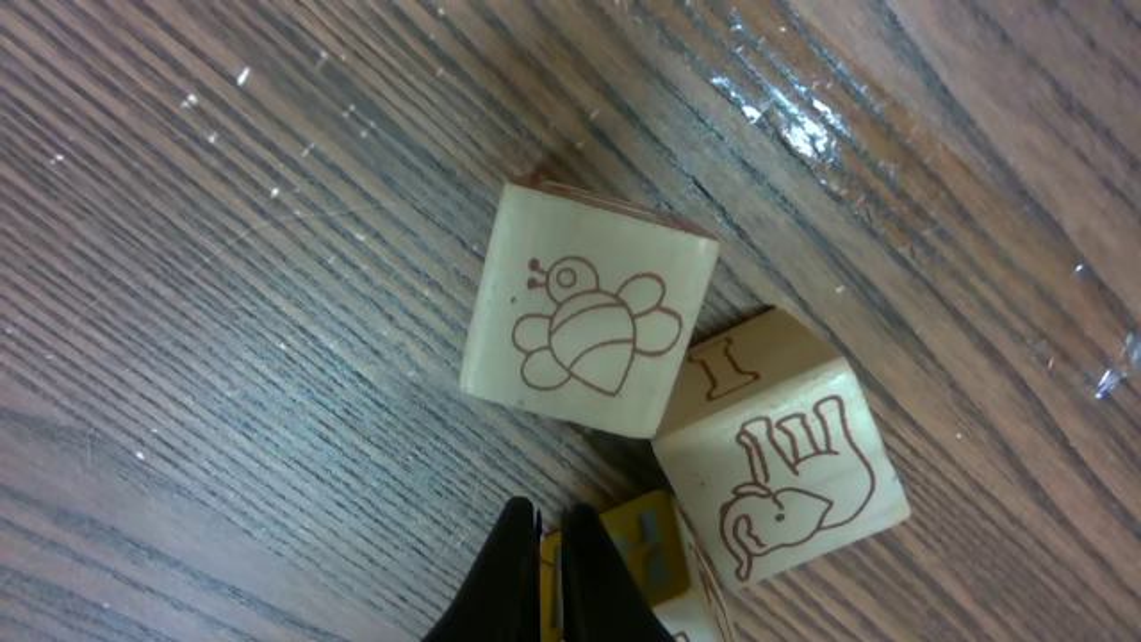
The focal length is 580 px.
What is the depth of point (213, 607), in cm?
13.0
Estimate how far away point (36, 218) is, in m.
0.106
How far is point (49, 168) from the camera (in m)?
0.104
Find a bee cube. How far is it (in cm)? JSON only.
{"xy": [596, 268], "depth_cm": 7.7}
